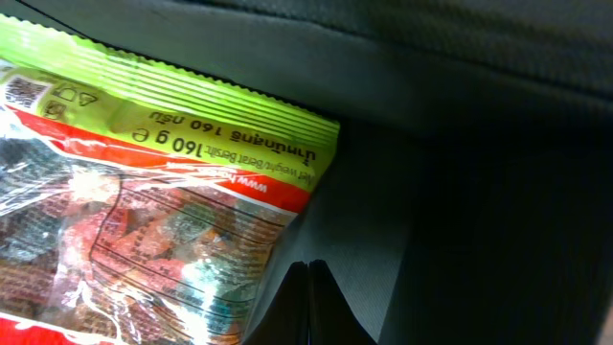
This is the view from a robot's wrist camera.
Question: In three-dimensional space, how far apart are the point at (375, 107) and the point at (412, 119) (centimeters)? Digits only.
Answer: 1.1

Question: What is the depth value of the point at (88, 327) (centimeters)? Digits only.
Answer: 9.8

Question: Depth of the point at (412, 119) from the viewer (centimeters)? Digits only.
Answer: 8.8

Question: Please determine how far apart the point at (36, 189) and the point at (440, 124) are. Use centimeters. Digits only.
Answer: 12.2

